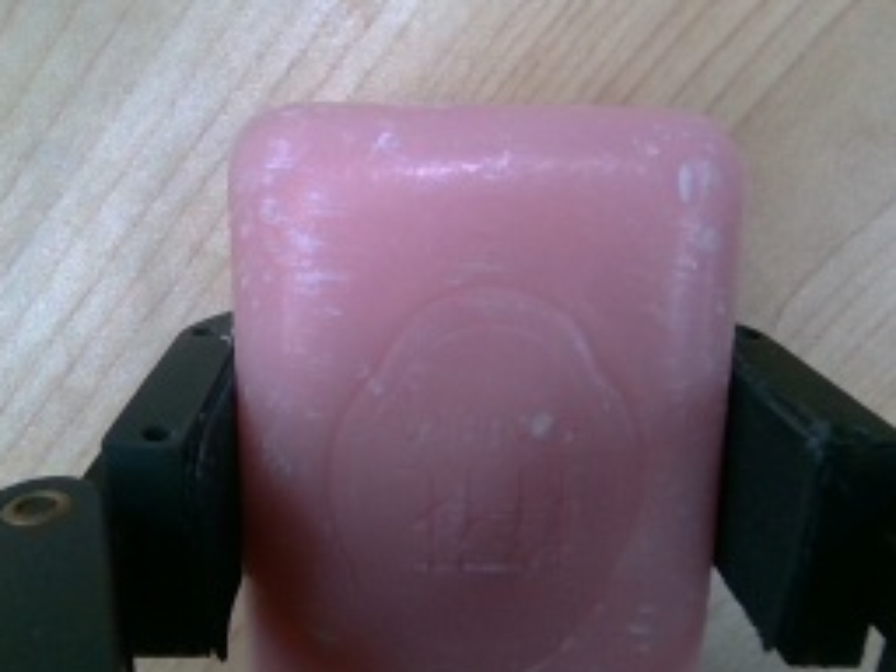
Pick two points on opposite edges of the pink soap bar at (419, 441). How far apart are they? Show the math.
True size ≈ 4.6 cm
Endpoints: (243, 441), (719, 441)
Apparent size = 719 - 243 = 476 px
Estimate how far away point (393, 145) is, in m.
0.066
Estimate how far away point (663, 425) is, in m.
0.069
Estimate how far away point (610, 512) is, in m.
0.070
